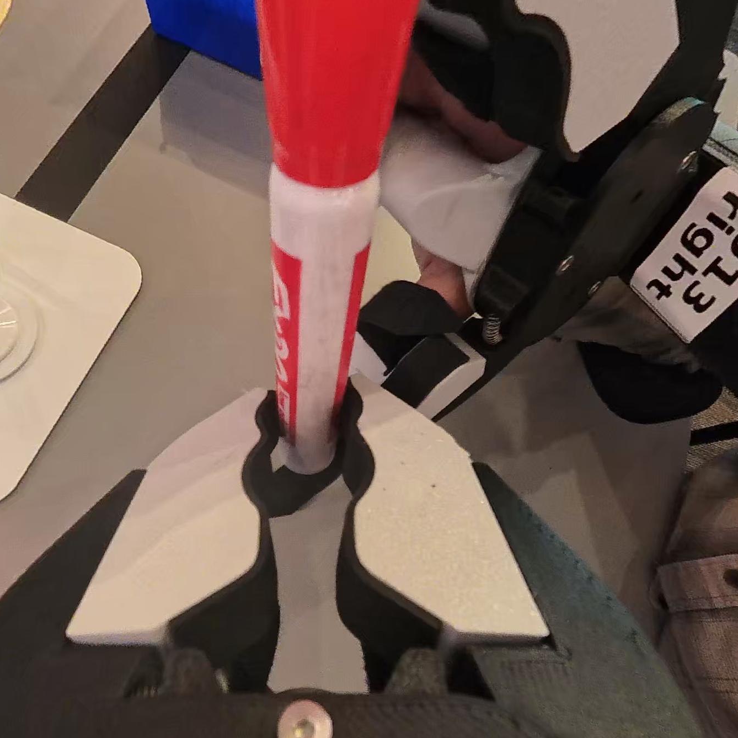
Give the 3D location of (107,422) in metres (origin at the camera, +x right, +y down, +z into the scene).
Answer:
(-0.197, 0.041, 0.306)

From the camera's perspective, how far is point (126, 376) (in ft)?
1.06

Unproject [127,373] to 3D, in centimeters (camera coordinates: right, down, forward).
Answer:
(-18.9, 0.5, 32.3)

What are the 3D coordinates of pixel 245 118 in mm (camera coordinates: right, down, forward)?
(-122, -233, 440)

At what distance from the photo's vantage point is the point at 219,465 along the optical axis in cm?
8.7

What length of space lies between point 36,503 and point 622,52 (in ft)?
1.19

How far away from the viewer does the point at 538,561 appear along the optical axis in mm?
74

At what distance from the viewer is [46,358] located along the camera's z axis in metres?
0.31

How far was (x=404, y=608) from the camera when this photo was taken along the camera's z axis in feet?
0.21

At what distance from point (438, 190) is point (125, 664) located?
0.431 ft

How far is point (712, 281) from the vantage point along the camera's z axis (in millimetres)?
147

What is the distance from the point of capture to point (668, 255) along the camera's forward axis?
0.16 metres

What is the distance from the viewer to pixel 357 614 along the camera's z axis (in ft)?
0.22

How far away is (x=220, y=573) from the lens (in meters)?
0.06
